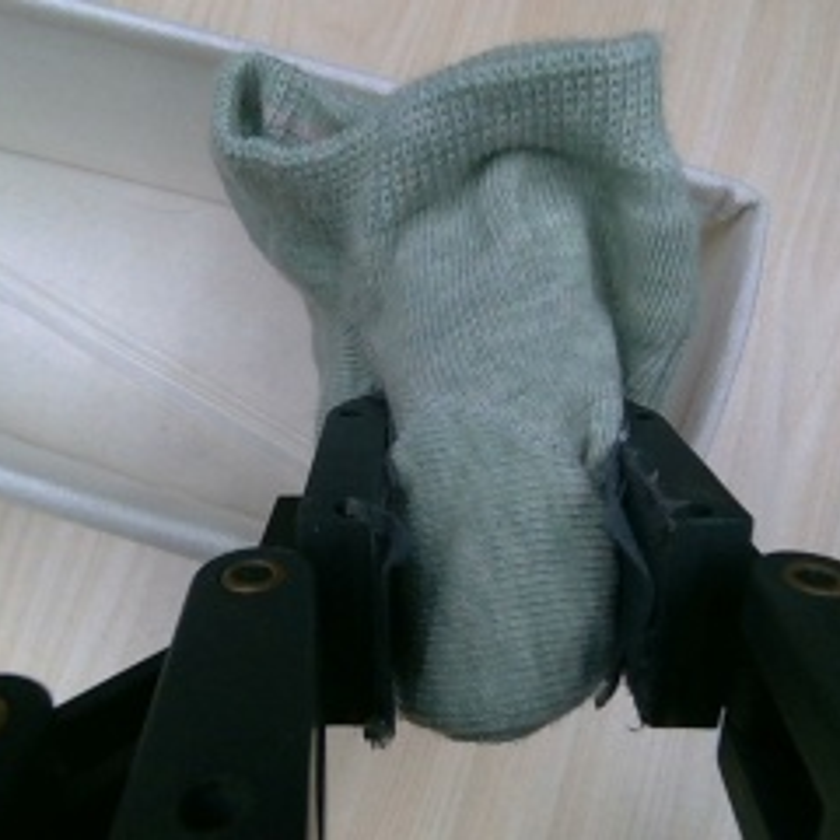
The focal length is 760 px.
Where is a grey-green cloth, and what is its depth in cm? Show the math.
Location: (463, 204)
Endpoints: (430, 76), (569, 709)
Apparent size = sqrt((569 - 430)^2 + (709 - 76)^2) = 648 px
Physical size: about 7.5 cm
Distance from the camera = focal length * physical size / apparent size = 760 * 7.5 / 648 = 8.8 cm
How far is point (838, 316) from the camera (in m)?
0.252
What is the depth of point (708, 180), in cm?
15.0
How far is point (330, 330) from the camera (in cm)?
12.1
